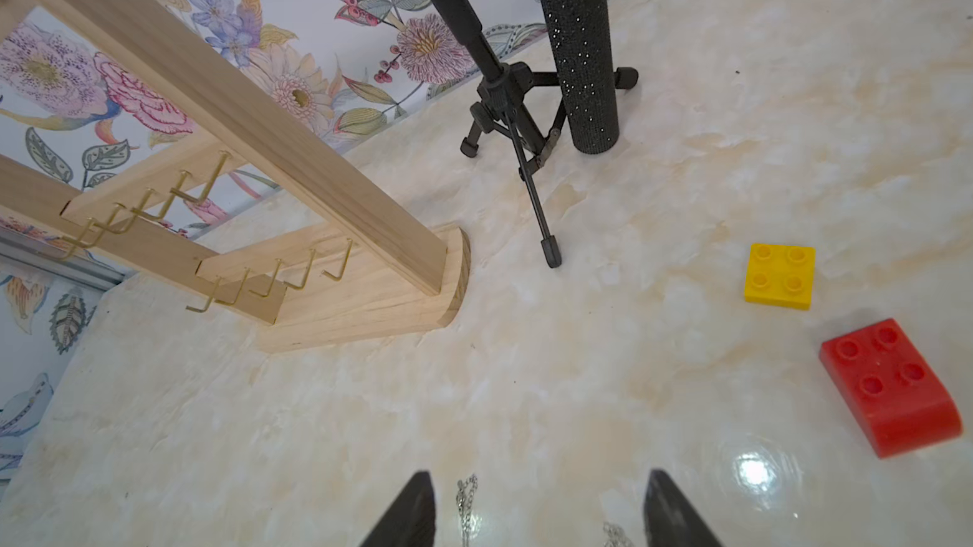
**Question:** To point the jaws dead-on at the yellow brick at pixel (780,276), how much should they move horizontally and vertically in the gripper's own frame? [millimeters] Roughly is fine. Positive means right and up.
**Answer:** (+134, -23)

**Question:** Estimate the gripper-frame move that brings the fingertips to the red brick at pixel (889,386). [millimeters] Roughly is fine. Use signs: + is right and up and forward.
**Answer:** (+155, -41, +81)

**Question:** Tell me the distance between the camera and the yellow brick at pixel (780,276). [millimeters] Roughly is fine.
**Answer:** 233

